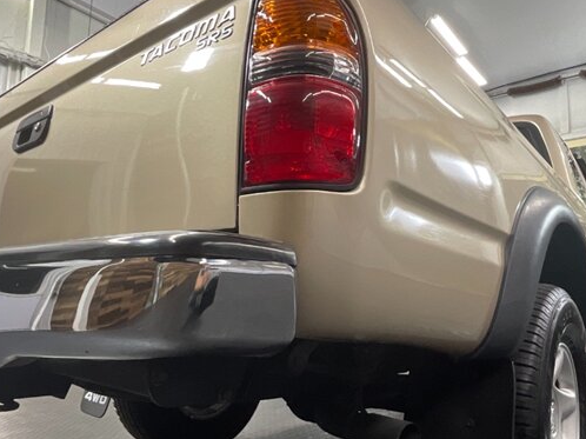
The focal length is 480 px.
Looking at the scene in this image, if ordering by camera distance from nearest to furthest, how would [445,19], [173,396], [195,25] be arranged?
1. [173,396]
2. [195,25]
3. [445,19]

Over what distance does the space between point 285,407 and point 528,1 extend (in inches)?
246

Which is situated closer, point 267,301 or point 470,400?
point 267,301

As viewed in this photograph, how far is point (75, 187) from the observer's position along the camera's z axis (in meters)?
1.11

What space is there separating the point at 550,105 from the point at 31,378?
901 centimetres

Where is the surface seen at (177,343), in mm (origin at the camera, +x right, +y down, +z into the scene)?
(-139, 150, 588)

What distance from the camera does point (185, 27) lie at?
100cm

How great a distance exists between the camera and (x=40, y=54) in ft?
18.9

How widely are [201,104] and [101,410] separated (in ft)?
3.95

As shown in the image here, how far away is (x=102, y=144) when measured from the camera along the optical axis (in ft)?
3.52

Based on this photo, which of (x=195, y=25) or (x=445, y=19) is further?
(x=445, y=19)

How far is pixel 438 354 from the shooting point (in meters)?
1.00

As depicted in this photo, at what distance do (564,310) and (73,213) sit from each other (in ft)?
4.28

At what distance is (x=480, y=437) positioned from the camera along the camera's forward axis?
1.04 metres

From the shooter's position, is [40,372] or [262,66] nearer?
[262,66]

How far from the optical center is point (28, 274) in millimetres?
767

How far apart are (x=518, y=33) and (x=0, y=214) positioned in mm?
7824

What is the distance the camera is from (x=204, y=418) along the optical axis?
2.10 metres

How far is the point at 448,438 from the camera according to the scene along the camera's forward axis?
108cm

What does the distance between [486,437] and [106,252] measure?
90cm

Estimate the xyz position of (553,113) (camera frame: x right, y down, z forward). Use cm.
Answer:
(454, -183, 821)

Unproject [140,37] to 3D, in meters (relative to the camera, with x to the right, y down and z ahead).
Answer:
(-0.32, -0.38, 1.08)

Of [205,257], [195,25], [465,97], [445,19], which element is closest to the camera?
[205,257]
